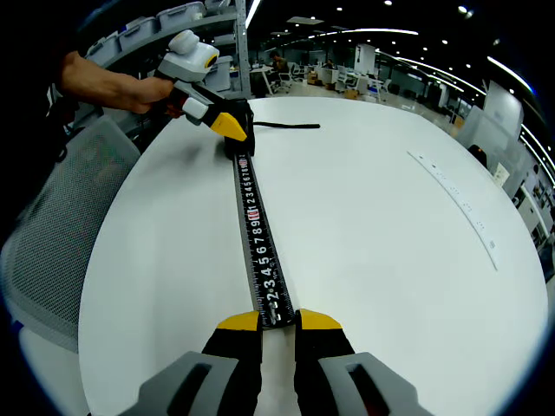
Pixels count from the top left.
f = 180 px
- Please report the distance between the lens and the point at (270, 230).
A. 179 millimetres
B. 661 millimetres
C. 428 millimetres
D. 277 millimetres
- A
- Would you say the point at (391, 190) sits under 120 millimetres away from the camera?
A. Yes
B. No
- B
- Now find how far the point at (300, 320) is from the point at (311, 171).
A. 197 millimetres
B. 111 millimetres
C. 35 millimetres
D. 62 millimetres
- A
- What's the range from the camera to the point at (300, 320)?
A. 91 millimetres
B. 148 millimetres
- A
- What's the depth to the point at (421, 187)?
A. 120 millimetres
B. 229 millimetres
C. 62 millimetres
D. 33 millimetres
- B
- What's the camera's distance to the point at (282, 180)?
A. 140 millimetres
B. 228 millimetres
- B
